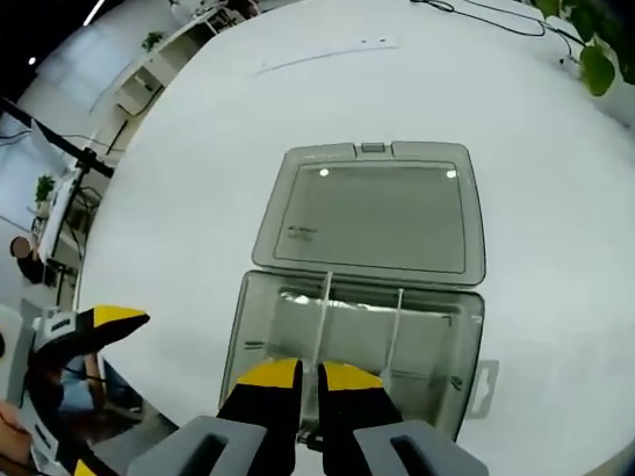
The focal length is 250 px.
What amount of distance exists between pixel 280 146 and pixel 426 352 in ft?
0.835

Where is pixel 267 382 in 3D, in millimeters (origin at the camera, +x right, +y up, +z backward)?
(-19, -57, -84)

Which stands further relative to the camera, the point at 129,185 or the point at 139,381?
the point at 129,185

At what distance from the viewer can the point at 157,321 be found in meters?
0.246

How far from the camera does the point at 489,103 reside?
7.92 inches

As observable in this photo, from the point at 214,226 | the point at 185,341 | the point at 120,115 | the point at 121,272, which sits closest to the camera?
the point at 185,341

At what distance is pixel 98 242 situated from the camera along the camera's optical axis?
40.2cm

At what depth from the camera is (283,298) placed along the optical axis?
199 mm

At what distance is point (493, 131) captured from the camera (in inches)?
7.44

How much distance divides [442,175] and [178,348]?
30.9 cm

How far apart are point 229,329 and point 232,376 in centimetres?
6.6

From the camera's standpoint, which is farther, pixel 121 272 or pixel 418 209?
pixel 121 272

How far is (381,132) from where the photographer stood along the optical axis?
231mm

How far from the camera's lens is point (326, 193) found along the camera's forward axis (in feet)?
0.647

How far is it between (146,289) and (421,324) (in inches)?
12.98

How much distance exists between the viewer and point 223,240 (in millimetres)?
249

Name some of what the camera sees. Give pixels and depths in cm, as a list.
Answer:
- long divider [323,317]: 18.3 cm

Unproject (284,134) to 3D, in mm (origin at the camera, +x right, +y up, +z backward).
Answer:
(-38, 127, -278)
